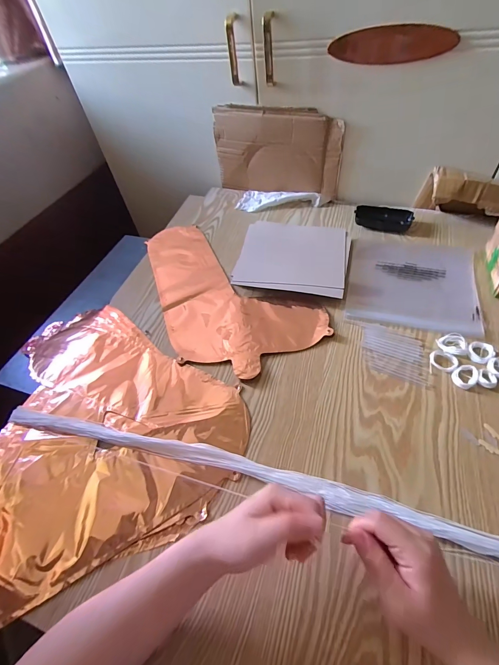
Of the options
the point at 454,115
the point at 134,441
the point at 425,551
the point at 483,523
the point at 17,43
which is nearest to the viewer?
the point at 425,551

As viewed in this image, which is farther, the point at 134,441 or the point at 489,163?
the point at 489,163

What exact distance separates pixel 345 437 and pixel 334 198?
546mm

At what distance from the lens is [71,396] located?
19.00 inches

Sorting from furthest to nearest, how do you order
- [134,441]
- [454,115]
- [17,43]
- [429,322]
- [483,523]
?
1. [17,43]
2. [454,115]
3. [429,322]
4. [134,441]
5. [483,523]

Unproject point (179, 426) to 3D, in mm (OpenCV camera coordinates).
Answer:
(-93, 125, 439)

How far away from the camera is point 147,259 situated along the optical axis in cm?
66.2

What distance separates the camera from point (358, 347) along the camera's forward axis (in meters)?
0.489

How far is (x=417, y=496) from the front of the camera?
367 mm

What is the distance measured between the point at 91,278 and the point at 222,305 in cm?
32.3

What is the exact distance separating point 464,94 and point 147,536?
814 mm

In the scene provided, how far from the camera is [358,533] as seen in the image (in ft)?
0.884

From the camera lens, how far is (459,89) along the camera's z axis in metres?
0.532

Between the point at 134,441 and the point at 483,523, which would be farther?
the point at 134,441

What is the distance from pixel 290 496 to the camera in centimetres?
27.4

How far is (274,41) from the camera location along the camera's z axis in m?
0.539

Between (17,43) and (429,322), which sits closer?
(429,322)

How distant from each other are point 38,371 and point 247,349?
34.2 cm

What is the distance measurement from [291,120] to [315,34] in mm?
134

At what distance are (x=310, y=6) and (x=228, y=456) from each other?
728mm

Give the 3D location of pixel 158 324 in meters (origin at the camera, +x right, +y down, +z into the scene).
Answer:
(-0.158, -0.015, 0.560)

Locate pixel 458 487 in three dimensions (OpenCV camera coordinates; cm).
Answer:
(23.5, 17.4, 36.8)

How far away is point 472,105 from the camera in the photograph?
0.543 m
